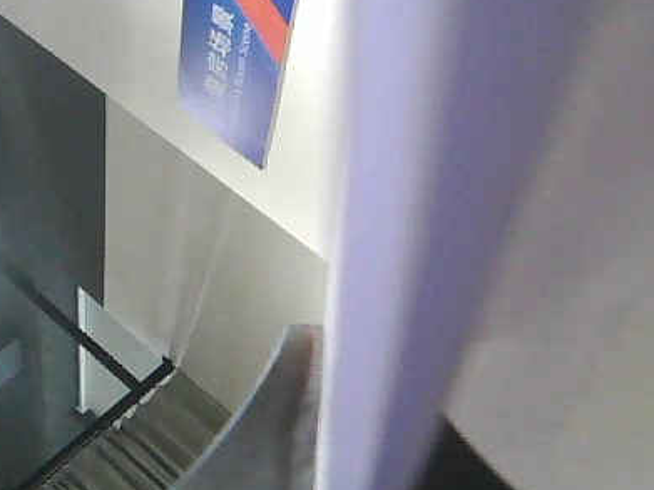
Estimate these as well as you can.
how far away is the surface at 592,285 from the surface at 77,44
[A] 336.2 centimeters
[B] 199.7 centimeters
B
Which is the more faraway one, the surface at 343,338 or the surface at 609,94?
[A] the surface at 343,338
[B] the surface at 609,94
B
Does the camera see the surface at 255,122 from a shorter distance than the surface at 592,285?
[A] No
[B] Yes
A
